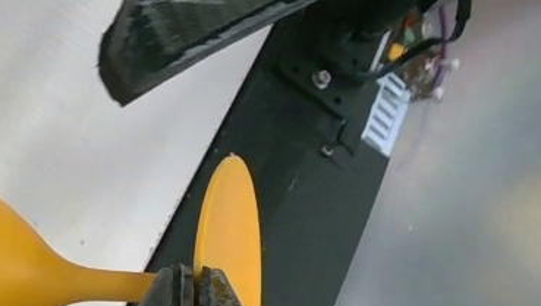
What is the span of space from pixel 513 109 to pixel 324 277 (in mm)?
271

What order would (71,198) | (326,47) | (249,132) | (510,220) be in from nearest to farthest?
(71,198) < (249,132) < (326,47) < (510,220)

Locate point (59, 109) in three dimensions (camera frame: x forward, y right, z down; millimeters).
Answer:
(384, -130, -27)

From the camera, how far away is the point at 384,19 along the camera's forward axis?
50.1 centimetres

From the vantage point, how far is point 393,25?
0.521 meters

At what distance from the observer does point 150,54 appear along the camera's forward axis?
0.158m

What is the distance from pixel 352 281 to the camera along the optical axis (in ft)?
1.510

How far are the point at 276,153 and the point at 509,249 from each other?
0.760ft

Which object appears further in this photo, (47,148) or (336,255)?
(336,255)

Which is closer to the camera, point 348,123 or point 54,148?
point 54,148

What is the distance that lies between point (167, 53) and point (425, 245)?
0.388 metres

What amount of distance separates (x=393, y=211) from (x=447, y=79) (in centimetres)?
14.2

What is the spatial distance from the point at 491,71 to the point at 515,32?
6.0 cm

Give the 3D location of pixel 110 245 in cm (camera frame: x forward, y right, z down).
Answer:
(37.6, -9.7, 5.6)

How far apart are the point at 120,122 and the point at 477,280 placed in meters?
0.312

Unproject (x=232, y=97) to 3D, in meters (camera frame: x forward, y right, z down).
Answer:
(0.451, -0.028, -0.038)

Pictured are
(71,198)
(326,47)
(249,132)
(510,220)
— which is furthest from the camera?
(510,220)

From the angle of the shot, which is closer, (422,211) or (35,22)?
(35,22)

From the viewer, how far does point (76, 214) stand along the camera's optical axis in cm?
37.1

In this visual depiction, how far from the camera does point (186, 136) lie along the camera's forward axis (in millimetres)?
424

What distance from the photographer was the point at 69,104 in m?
0.388

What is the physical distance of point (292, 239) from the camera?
17.44 inches

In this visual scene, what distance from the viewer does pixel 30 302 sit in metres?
0.179
